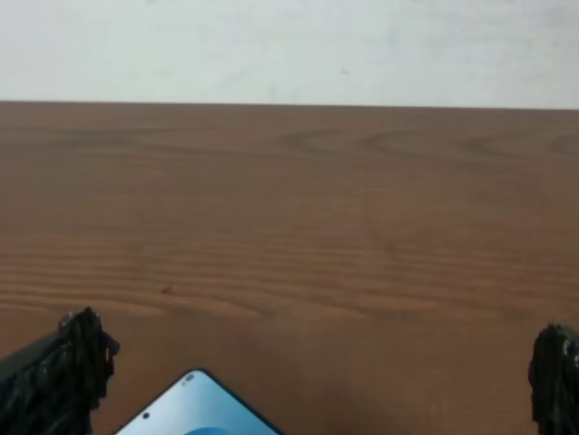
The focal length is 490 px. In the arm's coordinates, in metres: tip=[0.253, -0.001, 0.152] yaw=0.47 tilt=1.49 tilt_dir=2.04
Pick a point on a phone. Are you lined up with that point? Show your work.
Phone: pixel (198, 417)
Going straight down, the gripper lands: below the picture
Error right in the picture ≈ -0.060 m
Error up in the picture ≈ 0.087 m
Picture right, in the arm's axes = (cos(yaw), sin(yaw)) = (cos(0.47), sin(0.47)) = (0.892, 0.453)
Picture up, in the arm's axes = (-sin(yaw), cos(yaw)) = (-0.453, 0.892)
Move = error right * picture right + error up * picture up = -0.060 * (0.892, 0.453) + 0.087 * (-0.453, 0.892) = (-0.093, 0.050) m
Goal = tip + move = (0.253, -0.001) + (-0.093, 0.050) = (0.160, 0.049) m
Distance to move = sqrt((-0.093)^2 + 0.050^2) = 0.106 m
Lined up (within 0.02 m)? 0.106 >= 0.02, so no
